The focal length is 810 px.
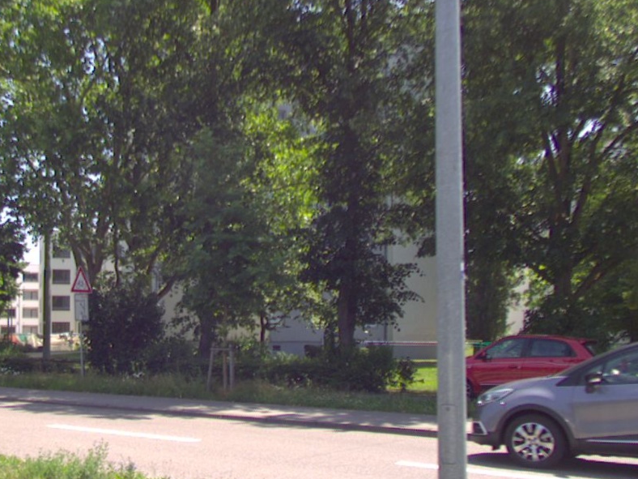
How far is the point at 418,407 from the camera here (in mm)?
16407

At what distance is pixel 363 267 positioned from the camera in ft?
72.2

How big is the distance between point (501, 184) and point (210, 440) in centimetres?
1219

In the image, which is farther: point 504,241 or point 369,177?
point 369,177

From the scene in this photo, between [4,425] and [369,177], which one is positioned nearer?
[4,425]

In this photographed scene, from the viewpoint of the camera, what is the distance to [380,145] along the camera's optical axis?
2274 centimetres

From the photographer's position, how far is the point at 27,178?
2594 centimetres

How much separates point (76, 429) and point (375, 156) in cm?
1450

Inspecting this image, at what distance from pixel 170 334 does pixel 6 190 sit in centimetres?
789

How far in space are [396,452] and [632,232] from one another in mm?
10852

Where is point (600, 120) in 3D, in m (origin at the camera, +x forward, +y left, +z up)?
(19.06, -5.74, 2.36)

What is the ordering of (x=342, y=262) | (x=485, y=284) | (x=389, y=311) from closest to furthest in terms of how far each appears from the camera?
(x=342, y=262), (x=389, y=311), (x=485, y=284)

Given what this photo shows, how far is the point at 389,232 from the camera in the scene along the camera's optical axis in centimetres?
2793

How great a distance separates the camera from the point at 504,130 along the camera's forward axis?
1810 centimetres

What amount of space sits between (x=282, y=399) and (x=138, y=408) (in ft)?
10.5

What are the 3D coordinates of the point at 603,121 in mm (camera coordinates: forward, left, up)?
(21157, -6428, 2593)

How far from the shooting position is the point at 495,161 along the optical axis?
19.4m

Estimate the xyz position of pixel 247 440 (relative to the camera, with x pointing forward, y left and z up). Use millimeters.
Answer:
(11131, 970, -2704)

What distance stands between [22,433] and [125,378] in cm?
1002

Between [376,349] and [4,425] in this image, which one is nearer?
[4,425]

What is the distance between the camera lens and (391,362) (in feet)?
71.7

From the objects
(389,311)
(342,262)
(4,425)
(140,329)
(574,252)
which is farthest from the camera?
(140,329)

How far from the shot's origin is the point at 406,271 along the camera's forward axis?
77.0ft
